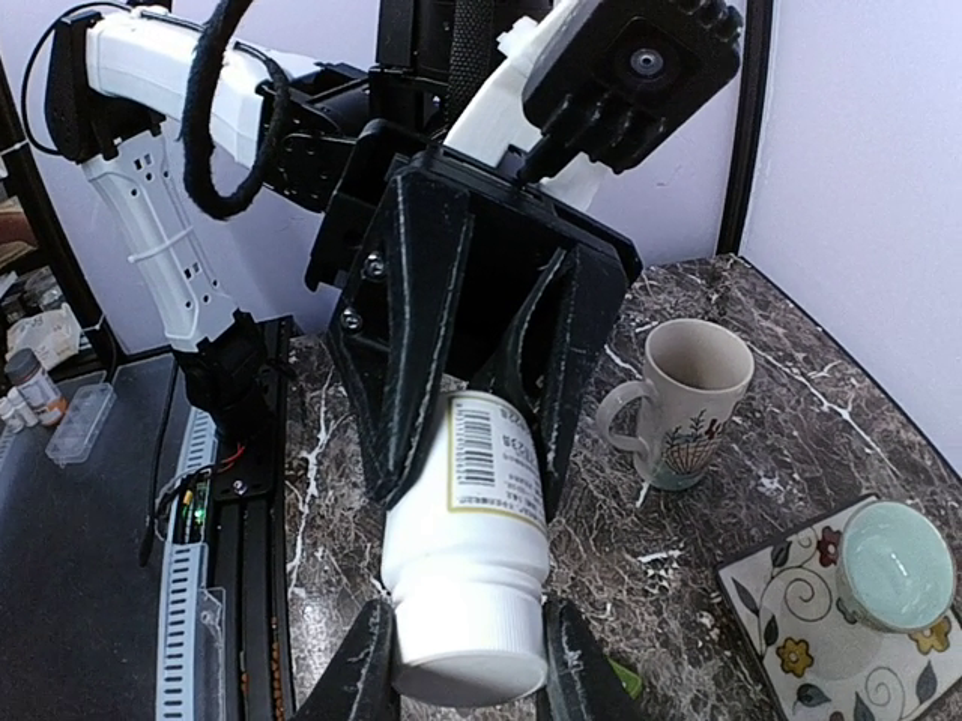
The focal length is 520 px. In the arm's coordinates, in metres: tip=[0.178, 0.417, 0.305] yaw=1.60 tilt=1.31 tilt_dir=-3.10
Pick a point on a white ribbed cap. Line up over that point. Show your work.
White ribbed cap: pixel (469, 637)
Going straight down, the gripper lands at: (468, 623)
Offset right in the picture ≈ 0.002 m
Offset up in the picture ≈ -0.009 m
Picture right, in the arm's axes = (cos(yaw), sin(yaw)) = (cos(1.60), sin(1.60)) = (-0.029, 1.000)
Picture up, in the arm's axes = (-sin(yaw), cos(yaw)) = (-1.000, -0.029)
Move = offset right · picture right + offset up · picture up = 0.002 · (-0.029, 1.000) + (-0.009) · (-1.000, -0.029) = (0.009, 0.002) m
New position = tip + move = (0.178, 0.417) + (0.009, 0.002) = (0.187, 0.419) m
Length of the move = √(0.009² + 0.002²) = 0.009 m
Lined up already (within 0.02 m)? 0.009 < 0.02, so yes
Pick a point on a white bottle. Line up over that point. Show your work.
White bottle: pixel (466, 536)
Going straight down, the gripper lands at: (468, 623)
Offset right in the picture ≈ 0.001 m
Offset up in the picture ≈ 0.009 m
Picture right, in the arm's axes = (cos(yaw), sin(yaw)) = (cos(1.60), sin(1.60)) = (-0.029, 1.000)
Picture up, in the arm's axes = (-sin(yaw), cos(yaw)) = (-1.000, -0.029)
Move = offset right · picture right + offset up · picture up = 0.001 · (-0.029, 1.000) + 0.009 · (-1.000, -0.029) = (-0.009, 0.001) m
New position = tip + move = (0.178, 0.417) + (-0.009, 0.001) = (0.169, 0.418) m
Length of the move = √((-0.009)² + 0.001²) = 0.009 m
Lined up already (within 0.02 m)? 0.009 < 0.02, so yes
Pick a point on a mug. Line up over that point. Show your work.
Mug: pixel (699, 367)
Going straight down, the gripper lands at: (468, 623)
Offset right in the picture ≈ 0.190 m
Offset up in the picture ≈ 0.279 m
Picture right, in the arm's axes = (cos(yaw), sin(yaw)) = (cos(1.60), sin(1.60)) = (-0.029, 1.000)
Picture up, in the arm's axes = (-sin(yaw), cos(yaw)) = (-1.000, -0.029)
Move = offset right · picture right + offset up · picture up = 0.190 · (-0.029, 1.000) + 0.279 · (-1.000, -0.029) = (-0.285, 0.182) m
New position = tip + move = (0.178, 0.417) + (-0.285, 0.182) = (-0.107, 0.599) m
Length of the move = √((-0.285)² + 0.182²) = 0.338 m
Lined up already (within 0.02 m)? 0.338 ≥ 0.02, so no
